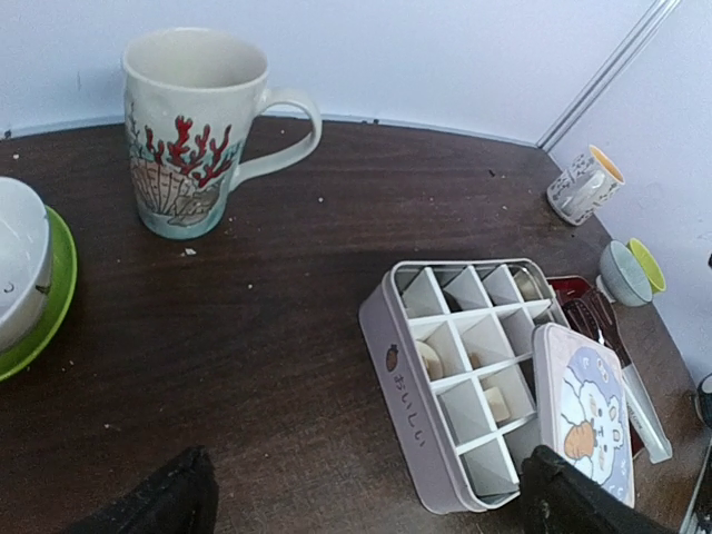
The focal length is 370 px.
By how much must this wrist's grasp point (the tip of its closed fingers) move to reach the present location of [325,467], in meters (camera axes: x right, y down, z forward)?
(-0.027, 0.071, 0.129)

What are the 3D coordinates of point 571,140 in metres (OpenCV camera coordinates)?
(0.474, -0.316, 0.736)

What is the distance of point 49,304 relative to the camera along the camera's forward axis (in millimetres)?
179

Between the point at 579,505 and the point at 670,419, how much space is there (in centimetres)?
57.9

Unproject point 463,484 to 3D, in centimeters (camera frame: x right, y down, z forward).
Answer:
(5.8, 12.2, 19.4)

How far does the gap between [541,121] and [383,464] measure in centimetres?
75.2

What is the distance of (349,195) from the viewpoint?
1.228 ft

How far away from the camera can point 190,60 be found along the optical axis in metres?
0.207

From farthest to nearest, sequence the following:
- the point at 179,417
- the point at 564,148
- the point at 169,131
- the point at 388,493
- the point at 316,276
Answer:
the point at 564,148
the point at 316,276
the point at 388,493
the point at 179,417
the point at 169,131

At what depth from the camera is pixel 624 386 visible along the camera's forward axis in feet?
1.148

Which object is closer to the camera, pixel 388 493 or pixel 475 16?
pixel 388 493

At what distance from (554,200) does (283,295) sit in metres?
0.495

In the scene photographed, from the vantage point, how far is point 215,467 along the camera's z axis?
0.643ft

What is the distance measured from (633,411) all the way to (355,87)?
52.7 cm

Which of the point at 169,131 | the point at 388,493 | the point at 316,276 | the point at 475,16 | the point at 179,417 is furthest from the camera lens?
the point at 475,16

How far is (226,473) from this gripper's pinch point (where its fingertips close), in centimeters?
14.7

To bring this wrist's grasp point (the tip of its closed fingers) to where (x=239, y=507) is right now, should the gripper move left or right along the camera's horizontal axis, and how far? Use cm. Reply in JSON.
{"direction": "left", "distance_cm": 7.6}

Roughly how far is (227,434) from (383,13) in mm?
446

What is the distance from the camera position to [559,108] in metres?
0.681

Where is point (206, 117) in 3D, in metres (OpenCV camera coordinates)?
(-0.087, -0.087, 0.179)

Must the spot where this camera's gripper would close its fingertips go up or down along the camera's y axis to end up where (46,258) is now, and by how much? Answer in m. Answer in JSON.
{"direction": "up", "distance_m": 0.063}

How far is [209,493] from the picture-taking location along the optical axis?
88 millimetres

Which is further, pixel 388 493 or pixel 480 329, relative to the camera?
pixel 480 329

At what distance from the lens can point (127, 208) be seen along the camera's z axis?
26.1 cm

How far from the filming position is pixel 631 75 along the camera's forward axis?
0.575 m

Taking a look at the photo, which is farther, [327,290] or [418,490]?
[327,290]

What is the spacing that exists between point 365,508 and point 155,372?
0.163 meters
